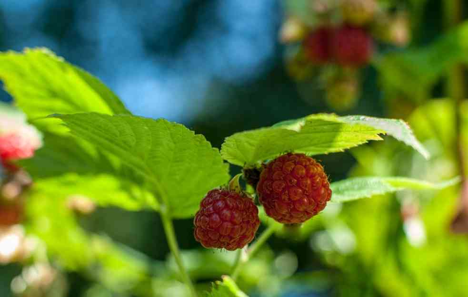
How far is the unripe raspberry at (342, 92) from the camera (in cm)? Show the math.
Opposite edges: (342, 69), (342, 110)
Actual size: about 2.1 cm
Size in the image = 110 - 69 = 41 px
Focal length: about 950 px
Depth = focal length * actual size / size in the image = 950 * 2.1 / 41 = 48.7 cm
